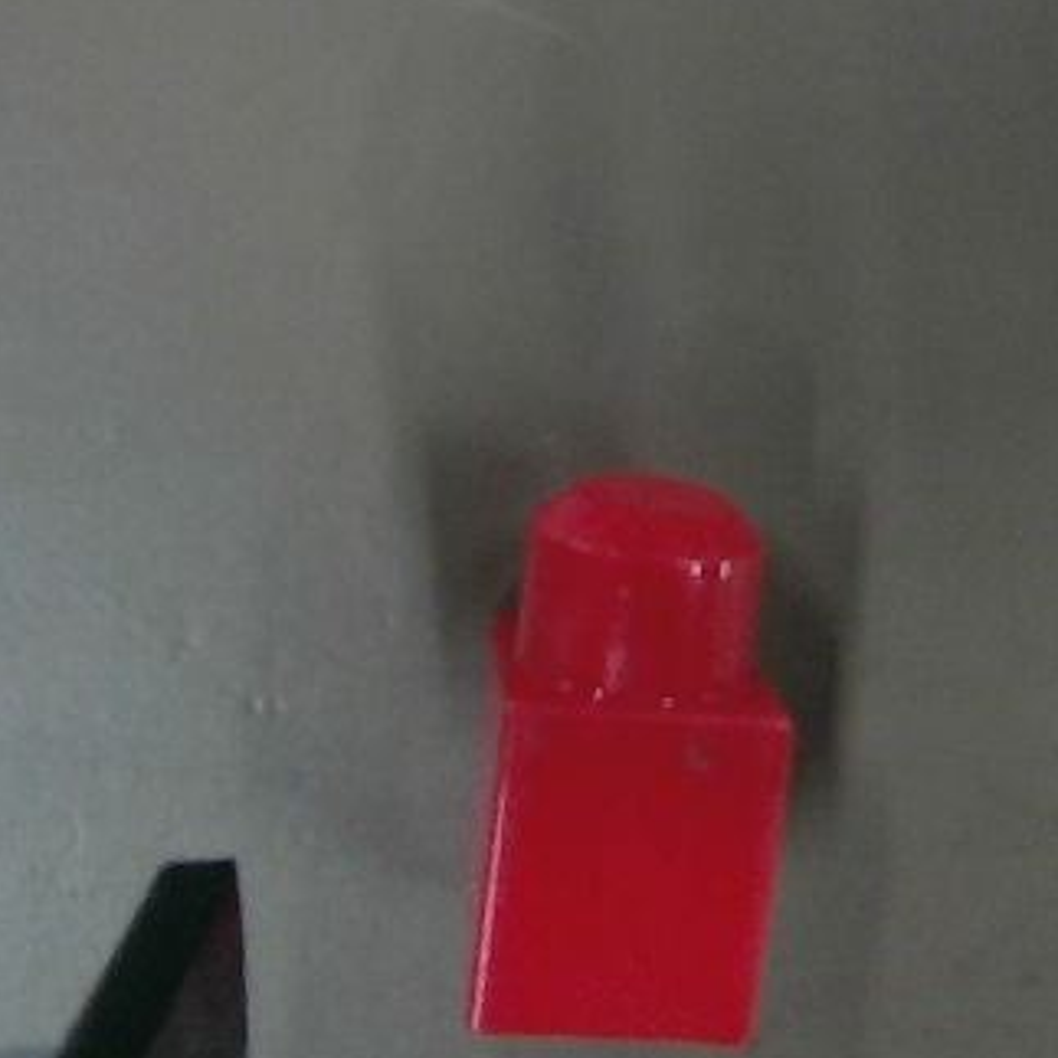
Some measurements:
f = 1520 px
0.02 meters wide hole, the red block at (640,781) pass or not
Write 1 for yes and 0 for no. 0
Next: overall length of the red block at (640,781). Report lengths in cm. 6.0 centimeters
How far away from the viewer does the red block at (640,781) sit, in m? 0.159 meters
